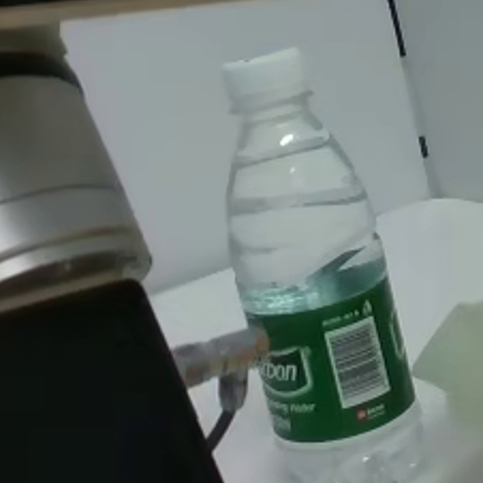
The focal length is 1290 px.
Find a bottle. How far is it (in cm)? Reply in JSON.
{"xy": [308, 259], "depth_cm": 49.7}
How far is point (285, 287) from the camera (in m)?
0.498
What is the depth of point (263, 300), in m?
0.502
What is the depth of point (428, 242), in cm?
86.7
